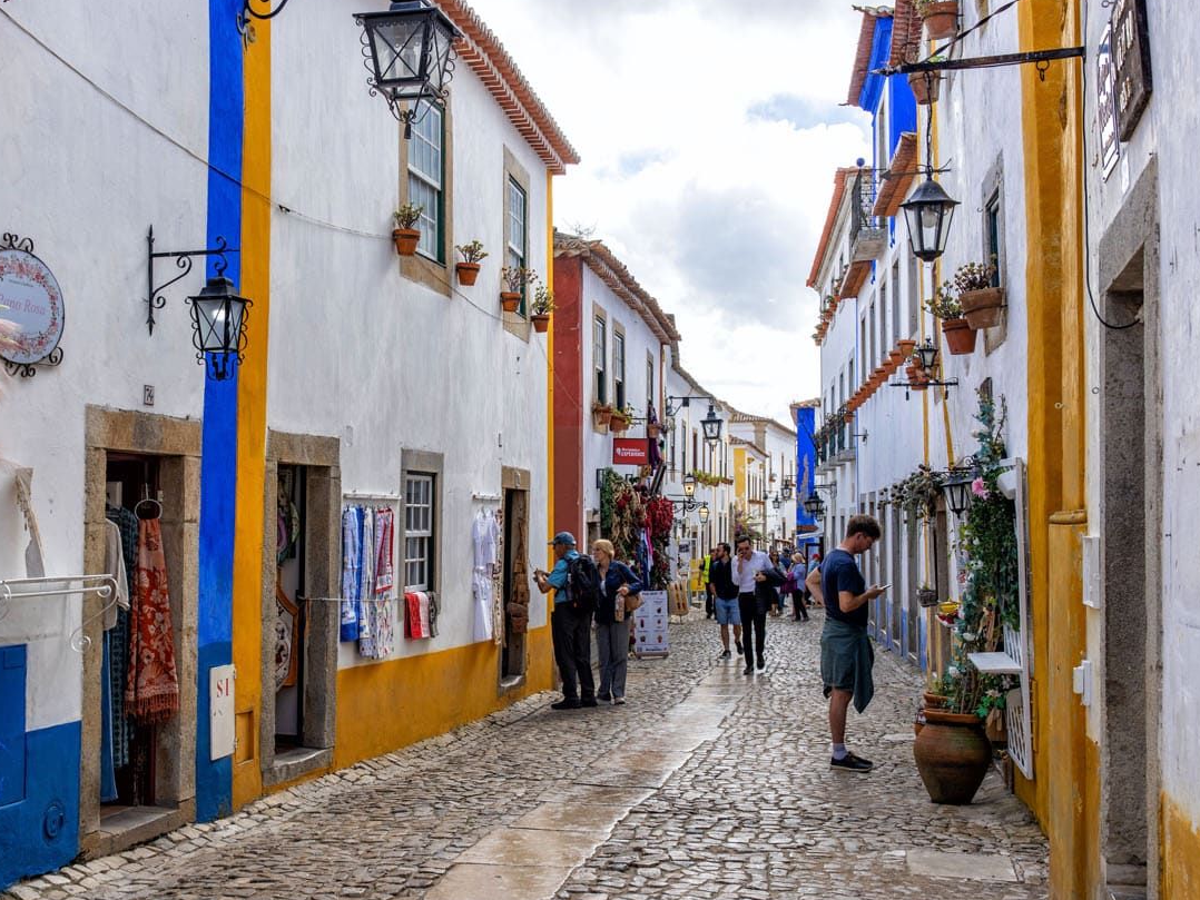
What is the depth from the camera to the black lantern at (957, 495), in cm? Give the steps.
Opposite edges: (960, 465), (958, 519)
Real size across the line of sight ≈ 37.9 cm
Size in pixels = √((960 - 958)² + (519 - 465)²) = 54 px
Focal length ≈ 1470 px
Depth = focal length × real size / size in pixels = 1470 × 37.9 / 54 = 1031.7 cm
